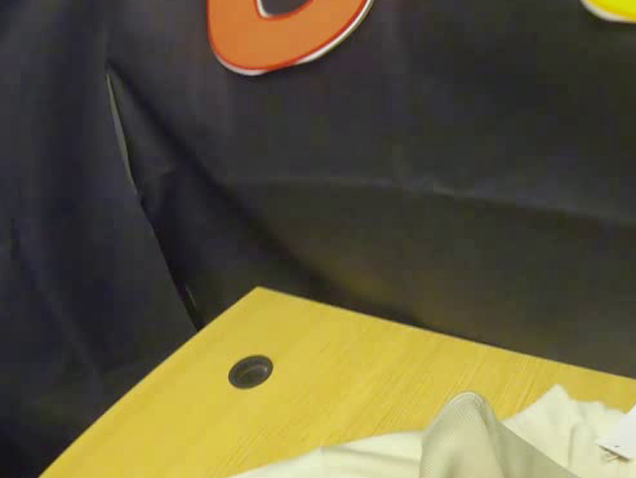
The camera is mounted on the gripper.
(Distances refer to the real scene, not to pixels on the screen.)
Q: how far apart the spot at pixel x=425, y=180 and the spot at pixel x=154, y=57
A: 55.9 cm
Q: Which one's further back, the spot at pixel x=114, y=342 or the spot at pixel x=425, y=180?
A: the spot at pixel x=114, y=342
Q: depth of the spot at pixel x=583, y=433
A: 23.8 cm
